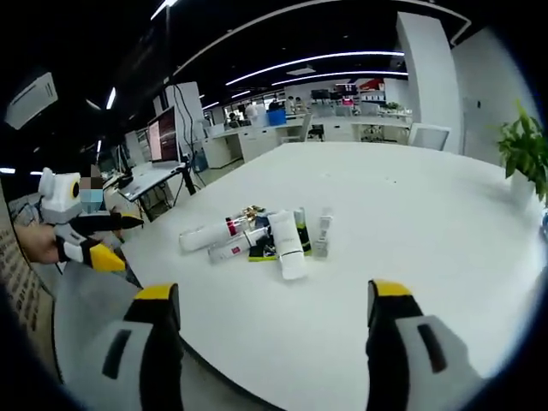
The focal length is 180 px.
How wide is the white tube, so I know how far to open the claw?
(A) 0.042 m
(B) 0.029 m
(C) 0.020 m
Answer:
(A)
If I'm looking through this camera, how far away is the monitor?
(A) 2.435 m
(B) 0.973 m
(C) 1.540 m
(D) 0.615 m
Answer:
(D)
